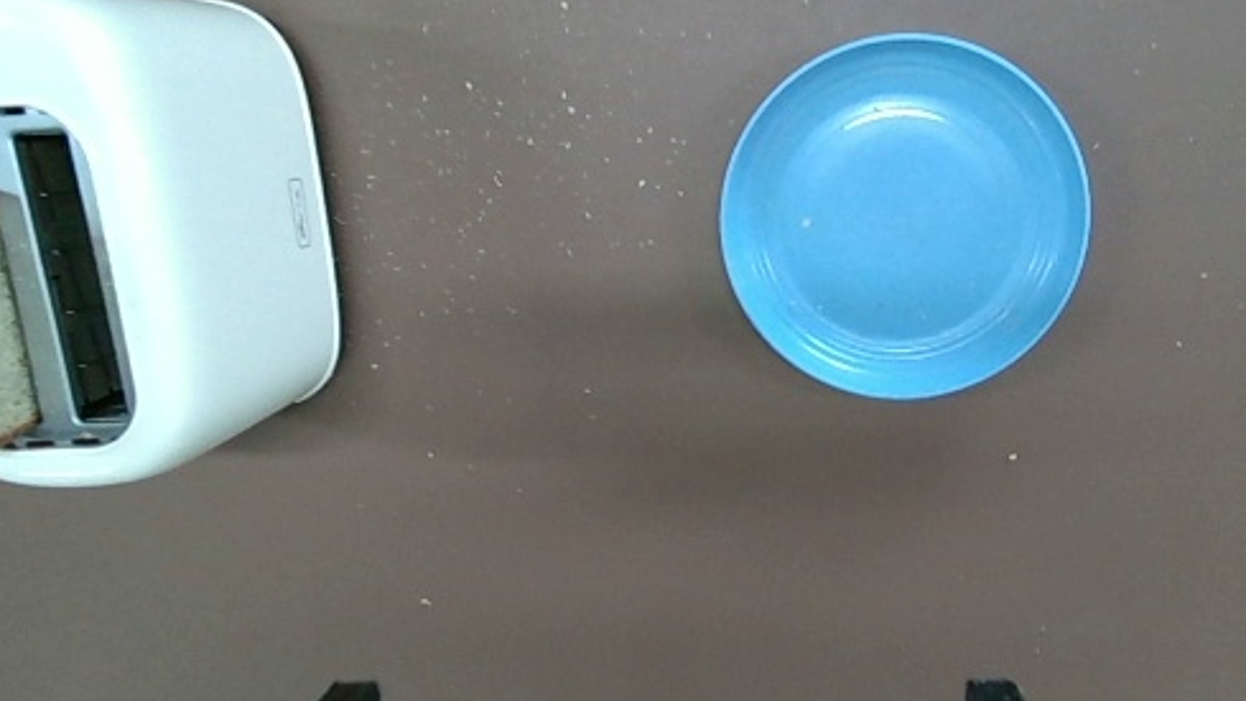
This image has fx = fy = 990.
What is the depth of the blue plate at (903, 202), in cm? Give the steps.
True size: about 19.6 cm
Edges: (722, 216), (1089, 216)
Apparent size = 1089 - 722 = 367 px
Depth = focal length * true size / apparent size = 990 * 19.6 / 367 = 52.9 cm
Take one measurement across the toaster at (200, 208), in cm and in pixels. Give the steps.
True size: about 15.4 cm
Edges: (2, 238), (322, 190)
Apparent size = sqrt((322 - 2)^2 + (238 - 190)^2) = 324 px
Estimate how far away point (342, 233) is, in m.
0.577
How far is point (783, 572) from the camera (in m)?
0.614
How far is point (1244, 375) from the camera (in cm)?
56.7
